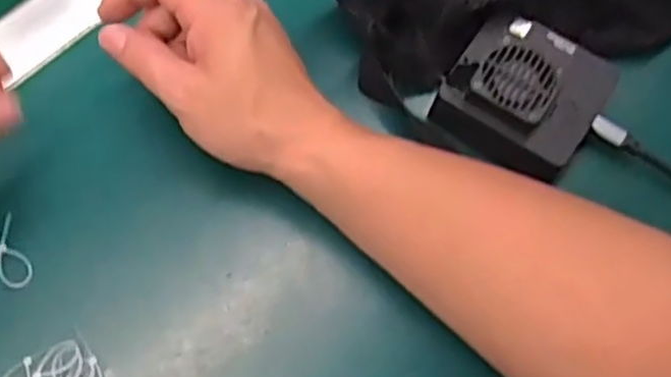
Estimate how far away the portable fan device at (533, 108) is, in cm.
40.9
